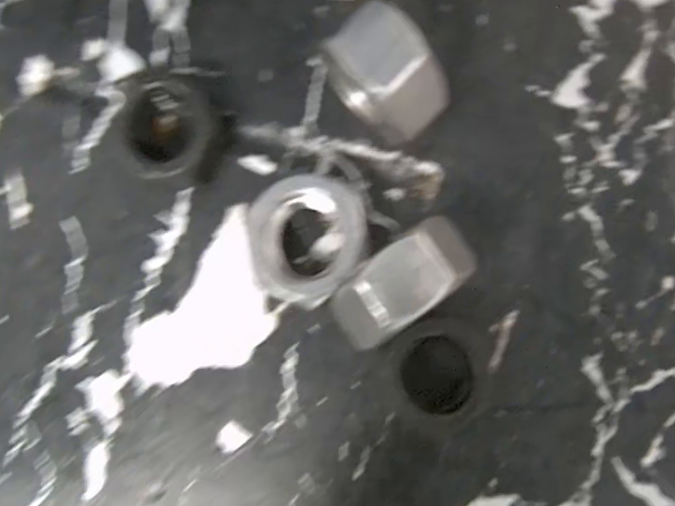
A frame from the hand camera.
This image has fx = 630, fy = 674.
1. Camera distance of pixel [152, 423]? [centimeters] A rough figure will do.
14cm
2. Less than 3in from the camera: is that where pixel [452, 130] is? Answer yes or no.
no
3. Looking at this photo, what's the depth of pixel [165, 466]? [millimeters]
134mm
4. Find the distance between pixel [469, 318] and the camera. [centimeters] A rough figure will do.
13cm
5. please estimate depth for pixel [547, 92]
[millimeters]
134mm
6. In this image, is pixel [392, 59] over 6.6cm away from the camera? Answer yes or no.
yes
